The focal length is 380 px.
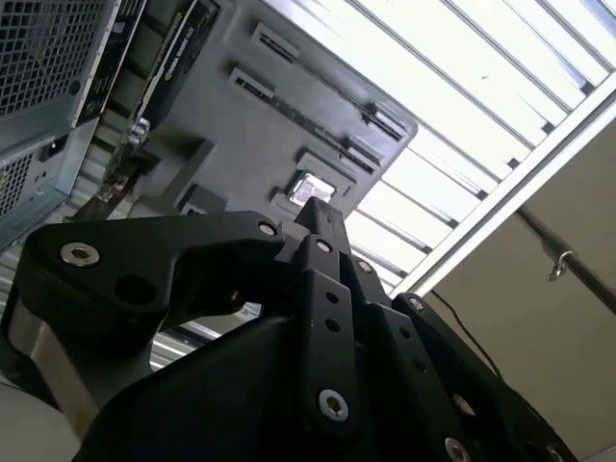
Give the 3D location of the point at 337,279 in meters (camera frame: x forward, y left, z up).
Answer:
(0.105, -0.008, -0.014)

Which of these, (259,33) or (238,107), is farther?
(238,107)

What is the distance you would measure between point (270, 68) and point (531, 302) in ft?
4.77

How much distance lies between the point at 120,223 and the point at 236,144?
267 millimetres

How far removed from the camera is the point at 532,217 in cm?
58.4

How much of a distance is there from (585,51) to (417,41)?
13.8 centimetres

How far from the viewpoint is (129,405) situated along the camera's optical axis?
55 millimetres

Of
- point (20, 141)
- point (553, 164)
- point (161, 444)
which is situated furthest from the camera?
point (553, 164)

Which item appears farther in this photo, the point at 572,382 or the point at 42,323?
the point at 572,382

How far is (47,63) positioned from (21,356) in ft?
0.66

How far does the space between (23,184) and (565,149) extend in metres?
0.46

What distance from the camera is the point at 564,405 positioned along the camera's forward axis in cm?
174.9

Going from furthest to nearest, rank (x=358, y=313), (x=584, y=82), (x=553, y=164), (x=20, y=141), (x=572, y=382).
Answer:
(x=572, y=382) → (x=553, y=164) → (x=584, y=82) → (x=20, y=141) → (x=358, y=313)

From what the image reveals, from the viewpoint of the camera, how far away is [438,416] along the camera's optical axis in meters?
0.07

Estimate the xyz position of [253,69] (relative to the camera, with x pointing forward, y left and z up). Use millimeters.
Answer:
(305, 43, 129)

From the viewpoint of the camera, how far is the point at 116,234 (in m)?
0.08

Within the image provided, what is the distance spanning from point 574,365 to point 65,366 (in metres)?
2.02

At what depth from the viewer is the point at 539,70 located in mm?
314

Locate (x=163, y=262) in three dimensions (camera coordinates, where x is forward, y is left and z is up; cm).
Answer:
(7.9, 3.0, -0.7)

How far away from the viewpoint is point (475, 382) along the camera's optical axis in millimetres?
89

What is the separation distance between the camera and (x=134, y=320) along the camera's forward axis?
6.5cm

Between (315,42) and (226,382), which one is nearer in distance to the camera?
(226,382)

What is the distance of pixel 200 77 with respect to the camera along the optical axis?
30.9cm
